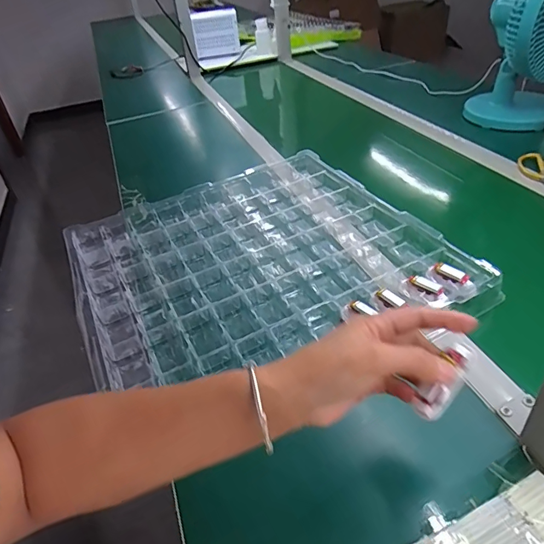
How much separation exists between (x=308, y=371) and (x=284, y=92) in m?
1.69

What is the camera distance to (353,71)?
144.3cm

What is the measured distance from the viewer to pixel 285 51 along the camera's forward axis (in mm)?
1572

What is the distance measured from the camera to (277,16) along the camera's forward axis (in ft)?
4.87

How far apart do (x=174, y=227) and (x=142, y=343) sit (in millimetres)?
250

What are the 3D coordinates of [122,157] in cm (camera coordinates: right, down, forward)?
(-43.0, -33.0, 122.9)

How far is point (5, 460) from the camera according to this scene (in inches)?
11.03

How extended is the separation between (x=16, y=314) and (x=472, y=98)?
1.75 meters

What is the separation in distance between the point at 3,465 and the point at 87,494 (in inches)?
2.25

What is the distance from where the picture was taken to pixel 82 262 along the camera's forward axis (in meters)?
0.64

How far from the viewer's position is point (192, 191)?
29.53 inches

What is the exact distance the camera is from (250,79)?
163.2cm

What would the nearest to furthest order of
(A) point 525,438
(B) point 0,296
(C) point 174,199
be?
1. (A) point 525,438
2. (C) point 174,199
3. (B) point 0,296

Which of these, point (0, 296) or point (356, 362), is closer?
point (356, 362)

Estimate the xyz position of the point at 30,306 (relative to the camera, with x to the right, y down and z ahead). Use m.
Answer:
(-0.985, 0.139, 1.744)

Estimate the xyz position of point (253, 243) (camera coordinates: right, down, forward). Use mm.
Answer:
(-29, -45, 670)

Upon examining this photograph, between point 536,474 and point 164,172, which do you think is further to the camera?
point 164,172

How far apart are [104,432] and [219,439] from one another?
0.255ft

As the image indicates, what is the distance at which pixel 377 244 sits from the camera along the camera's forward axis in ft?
2.00

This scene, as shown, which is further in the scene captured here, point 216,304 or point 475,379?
point 216,304

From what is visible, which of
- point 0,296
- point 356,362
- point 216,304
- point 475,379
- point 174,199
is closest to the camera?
point 356,362

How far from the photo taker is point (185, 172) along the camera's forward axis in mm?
1313

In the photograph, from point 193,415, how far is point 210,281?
0.31 metres
